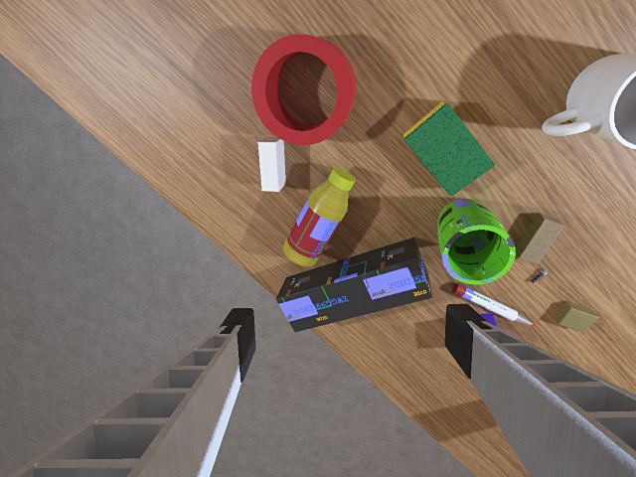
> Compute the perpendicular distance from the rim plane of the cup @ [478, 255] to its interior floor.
84 millimeters
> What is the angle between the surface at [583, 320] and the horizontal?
0°
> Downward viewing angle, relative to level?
62°
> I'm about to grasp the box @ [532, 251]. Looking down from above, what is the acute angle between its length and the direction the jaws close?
72°
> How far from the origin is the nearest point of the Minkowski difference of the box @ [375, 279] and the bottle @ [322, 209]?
19 millimeters
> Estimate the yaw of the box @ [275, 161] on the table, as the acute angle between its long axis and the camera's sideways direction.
90°
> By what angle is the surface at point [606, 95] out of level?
90°
